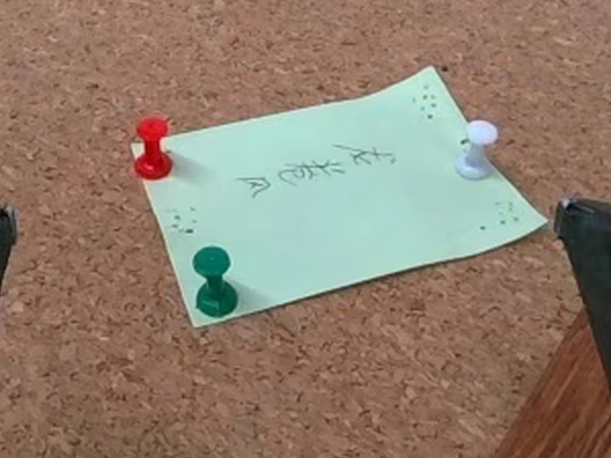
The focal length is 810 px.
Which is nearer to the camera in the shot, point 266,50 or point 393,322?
point 393,322

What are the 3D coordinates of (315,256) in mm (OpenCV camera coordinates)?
(2, 5, 162)

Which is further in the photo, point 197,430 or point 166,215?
point 166,215

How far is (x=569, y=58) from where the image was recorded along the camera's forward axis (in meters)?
0.215

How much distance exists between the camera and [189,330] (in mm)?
149

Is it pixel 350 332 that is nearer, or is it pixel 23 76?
pixel 350 332

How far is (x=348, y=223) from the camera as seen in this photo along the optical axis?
169 mm

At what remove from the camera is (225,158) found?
0.585ft

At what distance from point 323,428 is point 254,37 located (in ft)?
0.358

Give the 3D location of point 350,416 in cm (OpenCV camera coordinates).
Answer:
(0.7, 3.2, 14.2)

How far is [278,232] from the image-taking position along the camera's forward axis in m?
0.166

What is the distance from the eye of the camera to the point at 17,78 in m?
0.189

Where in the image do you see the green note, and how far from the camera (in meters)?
[348,187], 0.176 meters

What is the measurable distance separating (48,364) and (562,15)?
0.552 feet

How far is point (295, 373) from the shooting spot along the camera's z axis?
146 millimetres

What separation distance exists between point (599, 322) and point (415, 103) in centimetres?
10.4

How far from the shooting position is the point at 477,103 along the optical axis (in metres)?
0.200

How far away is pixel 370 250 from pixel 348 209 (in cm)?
1.1
